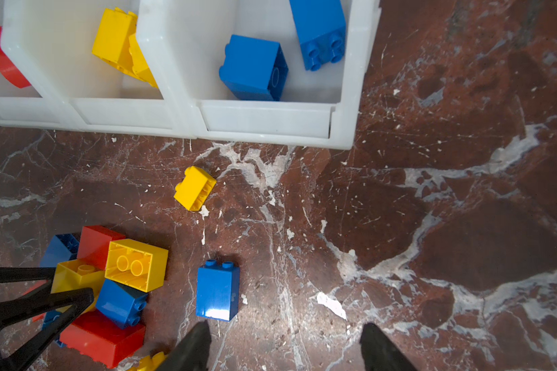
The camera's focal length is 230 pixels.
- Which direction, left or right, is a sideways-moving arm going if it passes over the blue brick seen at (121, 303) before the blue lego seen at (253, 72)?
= right
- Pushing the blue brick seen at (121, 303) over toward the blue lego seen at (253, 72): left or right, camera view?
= right
